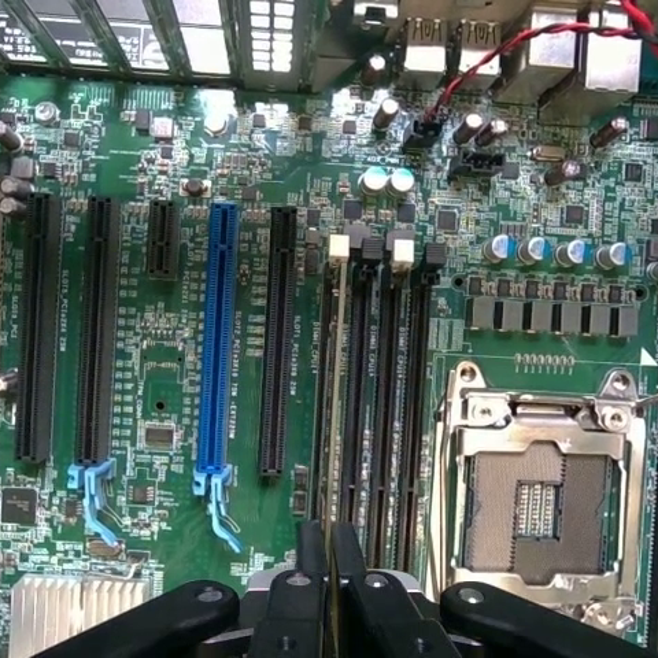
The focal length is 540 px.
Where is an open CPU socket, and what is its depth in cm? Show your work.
Location: (540, 499)
Edge pixels: (434, 490), (642, 503)
Apparent size = √((642 − 434)² + (503 − 490)²) = 208 px
Real size ≈ 7.8 cm
Depth = focal length × real size / apparent size = 540 × 7.8 / 208 = 20.2 cm
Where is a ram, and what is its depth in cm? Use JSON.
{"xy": [329, 413], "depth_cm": 19.1}
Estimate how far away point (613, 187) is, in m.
0.194
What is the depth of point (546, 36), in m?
0.163
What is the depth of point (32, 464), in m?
0.189
